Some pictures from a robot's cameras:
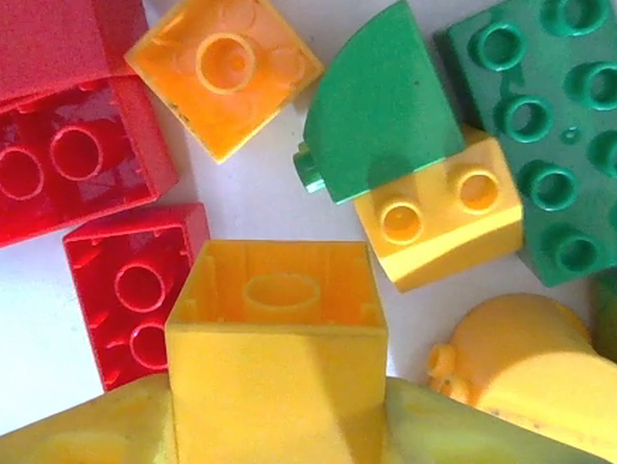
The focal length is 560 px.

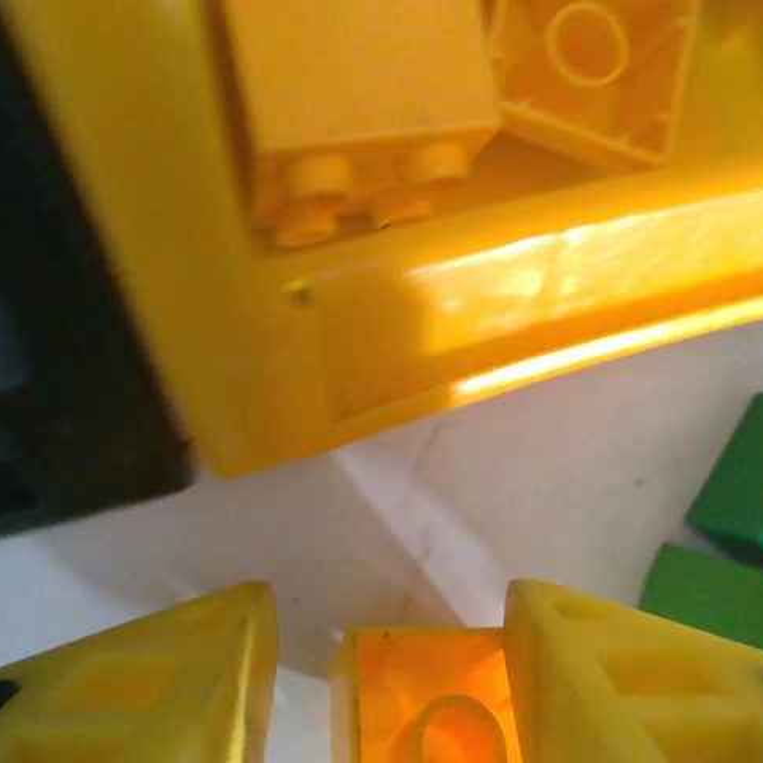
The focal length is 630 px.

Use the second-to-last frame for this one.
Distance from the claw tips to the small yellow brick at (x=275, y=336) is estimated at 0.9 inches.
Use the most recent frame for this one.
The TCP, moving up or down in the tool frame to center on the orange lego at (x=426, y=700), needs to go 0.3 inches down.
